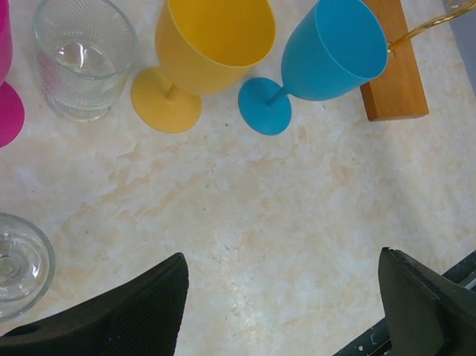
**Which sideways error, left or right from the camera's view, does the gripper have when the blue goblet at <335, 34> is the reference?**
Left.

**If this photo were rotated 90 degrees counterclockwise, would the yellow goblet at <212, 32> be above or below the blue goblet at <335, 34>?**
Below.

